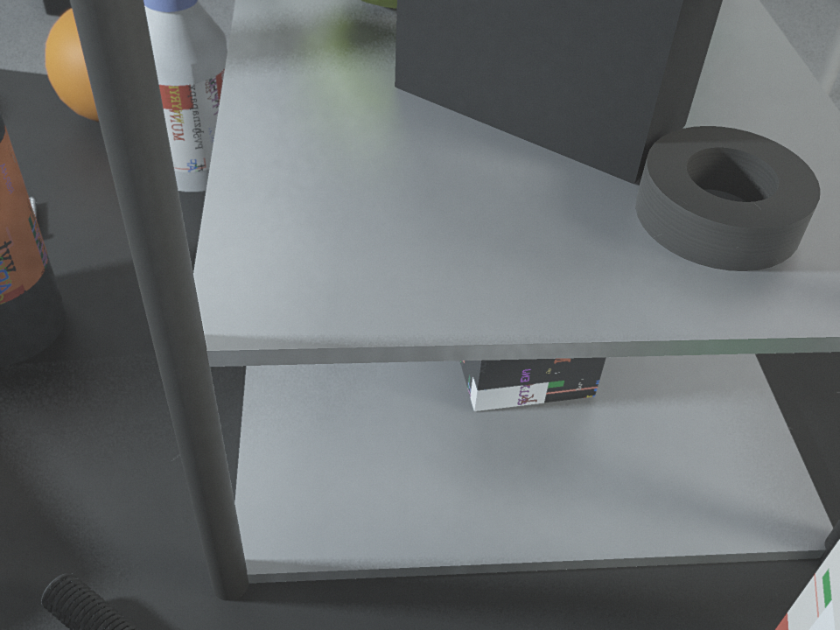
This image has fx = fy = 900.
**Question:** The surface at [437, 386] from the surface at [51, 255], distance? Round it. Answer in a sentence.
**Answer:** The surface at [51, 255] lies at a distance from the surface at [437, 386] of about 0.24 meters.

**Question:** What's the depth of the surface at [469, 247] in this frame? Round it. Answer in a sentence.
**Answer:** The estimated depth of the surface at [469, 247] from the camera is 0.31 meters.

**Question:** How long would a straight line from the surface at [220, 41] to the surface at [129, 218] be? Round it. Answer in a sentence.
**Answer:** The distance separating the surface at [220, 41] and the surface at [129, 218] is roughly 0.31 meters.

**Question:** Measure how far the surface at [469, 247] and the surface at [201, 33] are from each other. Round it. Answer in a sentence.
**Answer:** A straight line from the surface at [469, 247] to the surface at [201, 33] would be 0.27 meters long.

**Question:** Check whether the distance from the camera to the surface at [437, 386] is below 0.3 meters. (yes/no)
**Answer:** no

